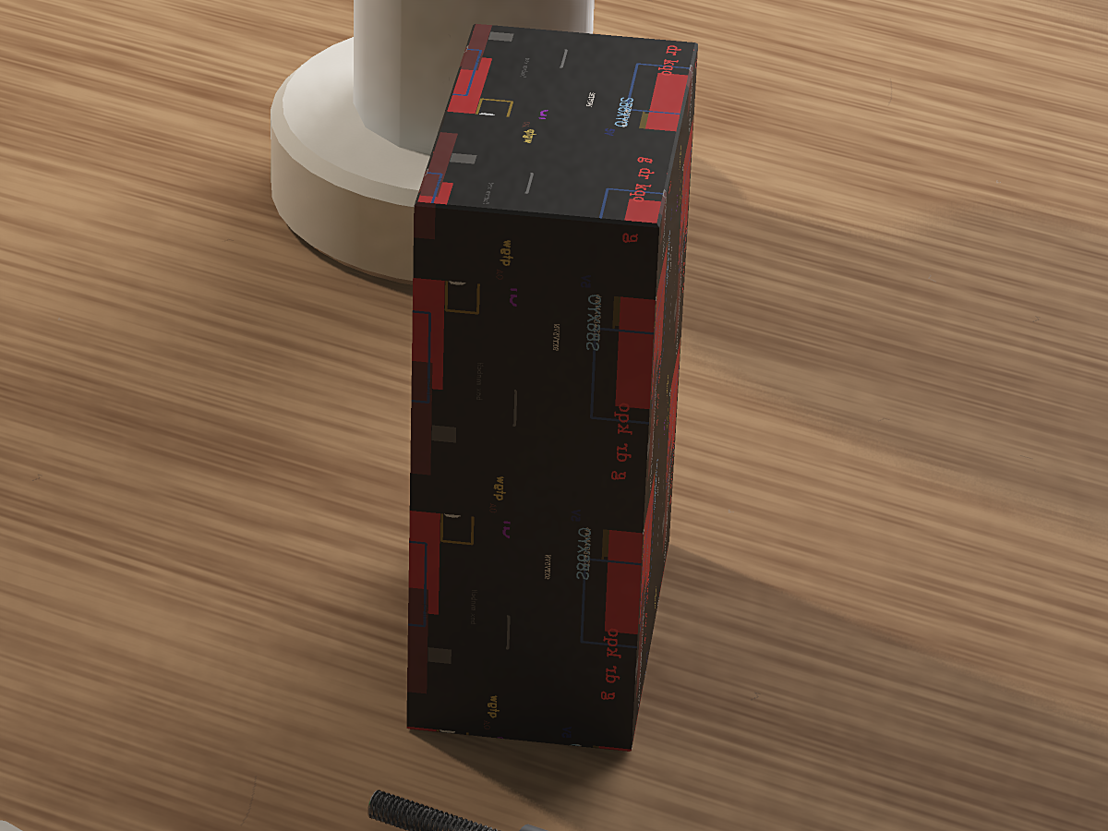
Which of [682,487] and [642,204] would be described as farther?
[682,487]

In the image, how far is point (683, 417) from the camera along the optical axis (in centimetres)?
116.4

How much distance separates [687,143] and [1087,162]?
0.334 m

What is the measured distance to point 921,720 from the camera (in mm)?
1036

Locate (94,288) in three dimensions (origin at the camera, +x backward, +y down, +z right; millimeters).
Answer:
(-1218, -41, -147)

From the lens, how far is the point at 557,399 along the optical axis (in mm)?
963

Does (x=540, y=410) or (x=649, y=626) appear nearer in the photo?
(x=540, y=410)

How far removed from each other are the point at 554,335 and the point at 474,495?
54mm

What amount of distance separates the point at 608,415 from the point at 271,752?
0.136 m

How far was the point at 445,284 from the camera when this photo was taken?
3.116 feet

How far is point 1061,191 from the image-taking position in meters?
1.294

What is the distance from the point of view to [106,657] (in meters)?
1.049

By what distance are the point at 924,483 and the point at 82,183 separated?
319mm

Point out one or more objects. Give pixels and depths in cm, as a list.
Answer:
- box (547, 383): 96.1 cm

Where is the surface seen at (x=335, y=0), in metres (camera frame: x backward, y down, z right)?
(-1.401, -0.153, -0.080)

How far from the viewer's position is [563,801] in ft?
3.284

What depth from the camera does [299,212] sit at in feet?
4.063

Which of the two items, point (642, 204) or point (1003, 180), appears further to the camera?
point (1003, 180)
